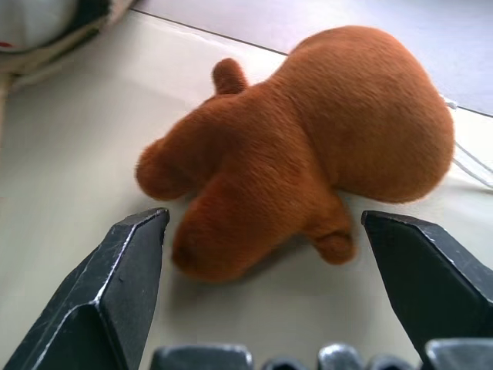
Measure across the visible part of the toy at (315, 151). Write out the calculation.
Actual size ≈ 10.2 cm
Edge pixels: (153, 197), (450, 114)
Size in pixels = √((450 − 153)² + (197 − 114)²) = 308 px
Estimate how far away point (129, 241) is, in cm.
7.2
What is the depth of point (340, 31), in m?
0.100
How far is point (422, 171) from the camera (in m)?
0.091
